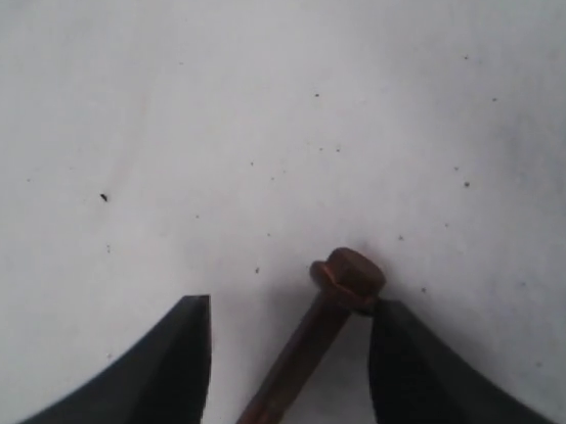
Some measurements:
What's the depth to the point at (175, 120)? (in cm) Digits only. 15.9
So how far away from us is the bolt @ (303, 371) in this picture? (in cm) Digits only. 12.1
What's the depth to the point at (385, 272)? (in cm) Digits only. 12.0
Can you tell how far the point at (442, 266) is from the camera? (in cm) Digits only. 11.3
